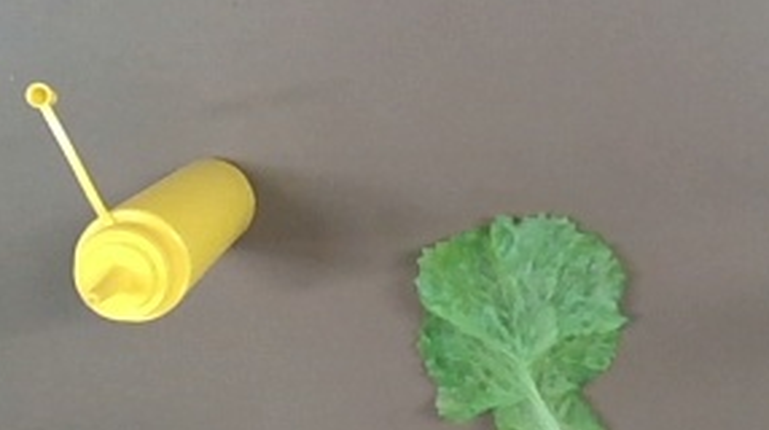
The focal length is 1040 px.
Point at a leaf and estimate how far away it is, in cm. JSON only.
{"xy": [525, 321], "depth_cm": 54.6}
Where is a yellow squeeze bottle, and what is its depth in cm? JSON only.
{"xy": [154, 243], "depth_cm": 41.2}
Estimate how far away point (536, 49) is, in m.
0.543
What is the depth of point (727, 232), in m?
0.560
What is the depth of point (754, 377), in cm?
57.5
